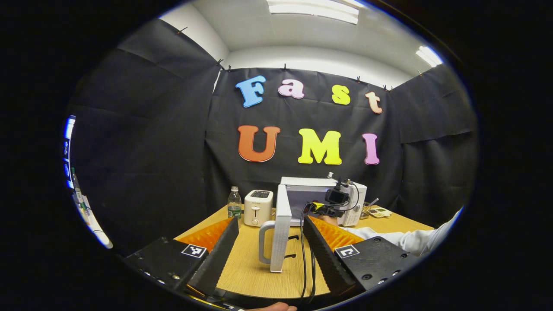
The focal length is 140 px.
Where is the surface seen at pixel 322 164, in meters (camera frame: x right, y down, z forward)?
(0.351, 0.060, 0.963)

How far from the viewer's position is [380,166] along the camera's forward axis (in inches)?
36.01

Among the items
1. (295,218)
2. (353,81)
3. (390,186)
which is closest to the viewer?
(295,218)

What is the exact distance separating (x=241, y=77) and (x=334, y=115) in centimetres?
91.0

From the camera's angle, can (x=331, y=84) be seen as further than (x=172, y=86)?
Yes

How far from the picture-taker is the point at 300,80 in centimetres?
104.4

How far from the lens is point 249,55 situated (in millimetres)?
1186

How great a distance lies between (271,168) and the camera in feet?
3.19

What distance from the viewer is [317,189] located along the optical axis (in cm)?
53.2

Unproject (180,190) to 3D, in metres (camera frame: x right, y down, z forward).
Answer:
(-0.592, 0.236, 0.707)

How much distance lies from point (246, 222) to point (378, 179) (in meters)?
1.08

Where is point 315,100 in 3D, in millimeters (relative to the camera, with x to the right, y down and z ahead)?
(345, -532, 1019)

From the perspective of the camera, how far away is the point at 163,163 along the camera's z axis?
604 millimetres

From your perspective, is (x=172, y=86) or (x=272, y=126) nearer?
(x=172, y=86)

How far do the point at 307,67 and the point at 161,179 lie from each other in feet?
5.27

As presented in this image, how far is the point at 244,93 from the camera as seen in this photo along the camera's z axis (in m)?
1.03

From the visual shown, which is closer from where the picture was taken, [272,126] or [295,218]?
[295,218]

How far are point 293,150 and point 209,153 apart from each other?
61.7cm

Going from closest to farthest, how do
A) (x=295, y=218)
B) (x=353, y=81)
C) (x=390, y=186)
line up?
(x=295, y=218) → (x=390, y=186) → (x=353, y=81)

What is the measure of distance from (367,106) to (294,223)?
124.4 centimetres

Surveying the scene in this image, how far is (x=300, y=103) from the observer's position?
3.375ft

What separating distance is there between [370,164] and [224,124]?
121.0 centimetres
